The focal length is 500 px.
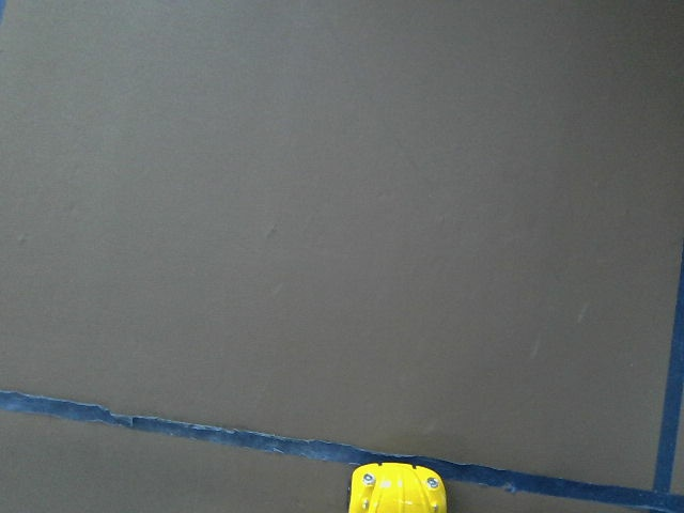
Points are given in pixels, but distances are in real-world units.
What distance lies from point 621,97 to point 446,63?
0.332 feet

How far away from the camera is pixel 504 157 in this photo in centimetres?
27.1

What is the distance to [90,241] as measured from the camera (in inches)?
9.95

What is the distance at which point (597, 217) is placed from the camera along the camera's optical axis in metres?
0.273

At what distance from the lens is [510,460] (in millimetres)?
261

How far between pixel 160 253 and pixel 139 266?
1.2 centimetres

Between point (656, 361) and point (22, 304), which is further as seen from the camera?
point (656, 361)

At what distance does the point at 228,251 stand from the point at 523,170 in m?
0.165

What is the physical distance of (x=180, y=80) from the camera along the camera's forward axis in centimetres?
26.1

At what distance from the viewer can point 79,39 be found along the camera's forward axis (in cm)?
25.9

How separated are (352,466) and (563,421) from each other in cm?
11.5

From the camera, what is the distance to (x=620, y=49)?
28.0 centimetres

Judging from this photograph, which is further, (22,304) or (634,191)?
(634,191)

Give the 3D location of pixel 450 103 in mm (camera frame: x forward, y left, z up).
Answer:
(271, -59, 85)

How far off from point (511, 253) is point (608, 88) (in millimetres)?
110

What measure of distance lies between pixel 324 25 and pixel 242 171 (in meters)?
0.092

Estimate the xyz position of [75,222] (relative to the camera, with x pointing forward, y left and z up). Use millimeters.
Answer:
(253, 136, 19)

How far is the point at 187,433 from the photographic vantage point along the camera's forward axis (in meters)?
0.250

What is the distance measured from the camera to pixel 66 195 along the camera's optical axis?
253 millimetres

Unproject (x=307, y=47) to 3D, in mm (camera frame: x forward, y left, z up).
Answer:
(267, 19, 114)
